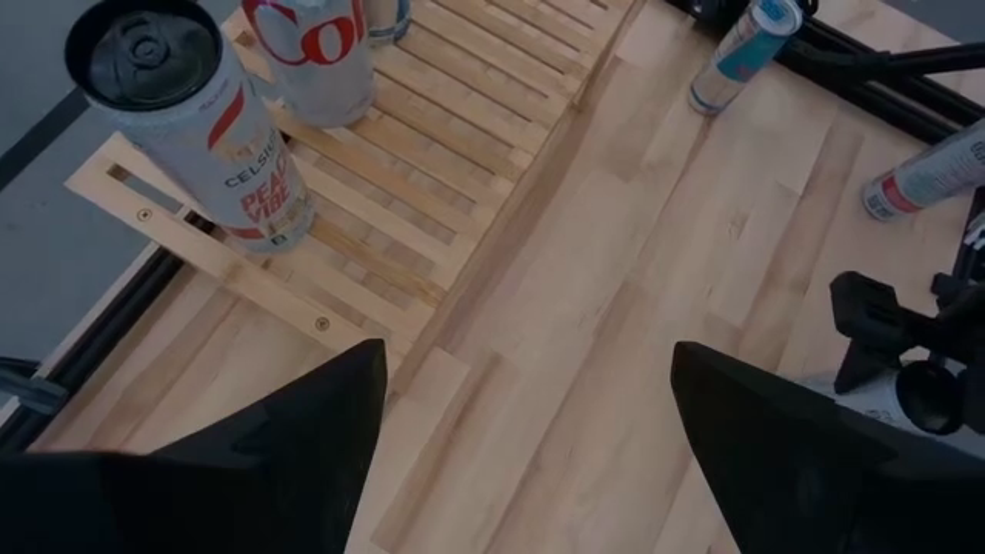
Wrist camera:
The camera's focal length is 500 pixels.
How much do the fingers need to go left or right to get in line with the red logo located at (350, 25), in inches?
Something like 3.7 inches left.
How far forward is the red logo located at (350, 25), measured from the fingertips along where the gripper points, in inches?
Approximately 8.4 inches.
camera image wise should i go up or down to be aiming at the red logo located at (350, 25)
I'd say up.
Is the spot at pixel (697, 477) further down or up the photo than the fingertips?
The spot at pixel (697, 477) is further down in the photo.
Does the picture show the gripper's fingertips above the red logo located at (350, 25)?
No.
